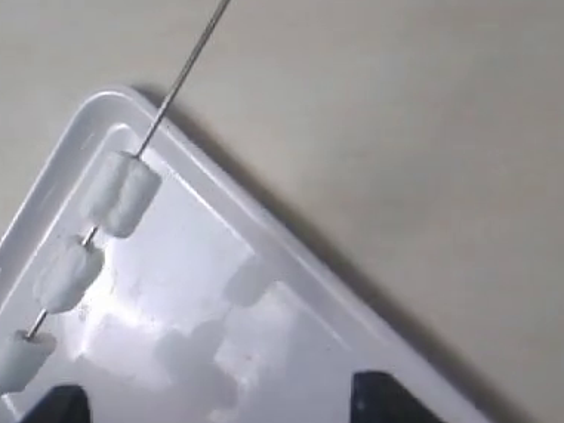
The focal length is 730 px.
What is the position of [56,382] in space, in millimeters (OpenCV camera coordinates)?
(-109, 83, 345)

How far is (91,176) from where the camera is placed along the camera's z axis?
1.134 feet

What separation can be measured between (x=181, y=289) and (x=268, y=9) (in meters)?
0.122

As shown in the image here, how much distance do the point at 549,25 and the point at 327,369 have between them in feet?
0.456

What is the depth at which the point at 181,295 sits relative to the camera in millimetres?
311

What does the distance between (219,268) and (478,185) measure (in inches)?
4.26

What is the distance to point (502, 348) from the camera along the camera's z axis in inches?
9.65

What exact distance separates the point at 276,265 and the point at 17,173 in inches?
6.63

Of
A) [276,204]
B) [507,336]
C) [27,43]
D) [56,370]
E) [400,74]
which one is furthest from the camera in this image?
[27,43]

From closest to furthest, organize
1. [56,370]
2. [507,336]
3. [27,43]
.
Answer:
[507,336]
[56,370]
[27,43]

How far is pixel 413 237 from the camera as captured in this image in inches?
10.36

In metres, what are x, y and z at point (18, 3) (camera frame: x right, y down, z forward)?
(-0.140, -0.111, 0.384)

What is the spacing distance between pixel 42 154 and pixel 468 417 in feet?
0.791

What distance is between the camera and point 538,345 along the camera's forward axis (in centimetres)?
24.0

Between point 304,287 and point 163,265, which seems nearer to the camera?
point 304,287

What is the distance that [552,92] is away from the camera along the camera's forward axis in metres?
0.244

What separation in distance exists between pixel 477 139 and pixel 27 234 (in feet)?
0.737

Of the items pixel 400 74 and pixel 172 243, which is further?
pixel 172 243

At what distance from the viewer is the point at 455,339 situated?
253 millimetres

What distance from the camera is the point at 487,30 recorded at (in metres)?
0.256

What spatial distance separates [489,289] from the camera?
0.817 feet

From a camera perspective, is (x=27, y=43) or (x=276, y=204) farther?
(x=27, y=43)

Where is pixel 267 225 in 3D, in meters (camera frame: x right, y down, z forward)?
(-0.006, 0.005, 0.285)
